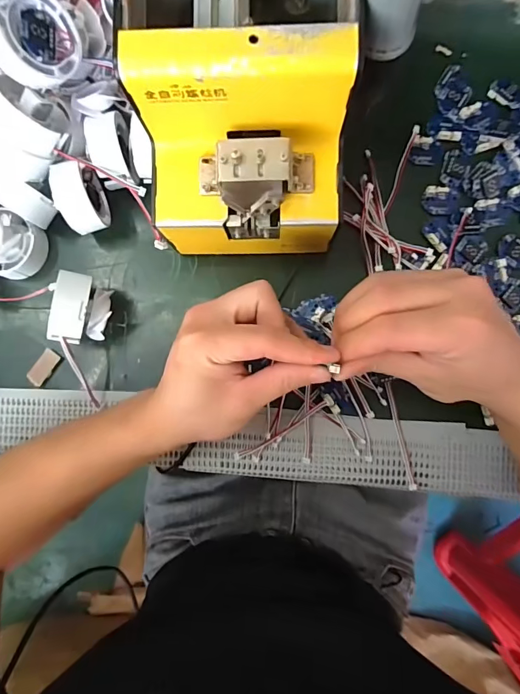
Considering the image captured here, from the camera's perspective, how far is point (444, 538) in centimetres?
103.1

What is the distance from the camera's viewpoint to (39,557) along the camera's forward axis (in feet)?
3.560

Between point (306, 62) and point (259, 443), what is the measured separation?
0.825 ft

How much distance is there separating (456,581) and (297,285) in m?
0.995

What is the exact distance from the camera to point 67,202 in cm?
31.5

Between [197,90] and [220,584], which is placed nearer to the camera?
[197,90]

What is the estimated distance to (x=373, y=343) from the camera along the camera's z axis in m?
0.221

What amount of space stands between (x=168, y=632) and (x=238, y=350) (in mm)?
356

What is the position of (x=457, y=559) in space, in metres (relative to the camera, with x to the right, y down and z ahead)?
(0.473, 0.508, 0.982)

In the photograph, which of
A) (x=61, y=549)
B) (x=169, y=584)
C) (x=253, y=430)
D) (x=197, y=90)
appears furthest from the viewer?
(x=61, y=549)

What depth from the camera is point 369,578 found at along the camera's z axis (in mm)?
460

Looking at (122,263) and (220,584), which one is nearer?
(122,263)

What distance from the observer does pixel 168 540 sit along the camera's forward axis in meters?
0.493

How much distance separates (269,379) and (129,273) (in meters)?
0.177

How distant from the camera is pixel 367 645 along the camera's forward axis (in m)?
0.420

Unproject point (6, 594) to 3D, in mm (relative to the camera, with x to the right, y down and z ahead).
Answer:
(-673, 655, 1087)

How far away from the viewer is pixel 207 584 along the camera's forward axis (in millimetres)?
447

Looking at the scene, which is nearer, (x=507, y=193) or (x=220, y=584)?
(x=507, y=193)

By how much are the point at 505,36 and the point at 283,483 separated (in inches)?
18.25

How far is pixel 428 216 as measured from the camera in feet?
1.114

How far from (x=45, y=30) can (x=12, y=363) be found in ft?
0.796

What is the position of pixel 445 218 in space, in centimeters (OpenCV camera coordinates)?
(15.3, -10.6, 33.8)

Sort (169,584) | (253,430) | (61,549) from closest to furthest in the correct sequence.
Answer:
(253,430)
(169,584)
(61,549)
